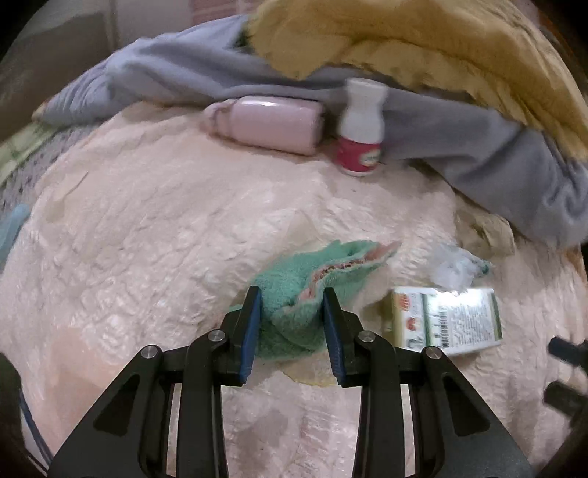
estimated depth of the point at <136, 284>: 5.8 inches
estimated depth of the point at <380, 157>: 9.4 inches
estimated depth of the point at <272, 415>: 4.3 inches
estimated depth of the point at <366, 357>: 2.7 inches
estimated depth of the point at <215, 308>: 5.5 inches
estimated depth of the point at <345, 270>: 5.4 inches
